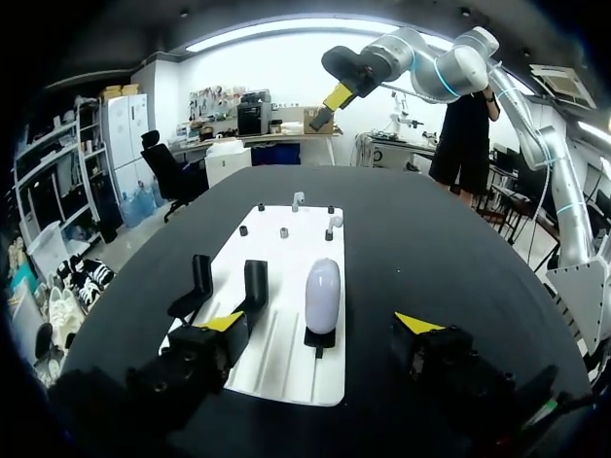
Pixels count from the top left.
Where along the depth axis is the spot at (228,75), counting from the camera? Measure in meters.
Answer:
2.48 meters
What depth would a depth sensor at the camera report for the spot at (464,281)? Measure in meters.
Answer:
0.20 meters
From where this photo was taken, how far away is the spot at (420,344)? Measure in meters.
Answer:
0.07 meters
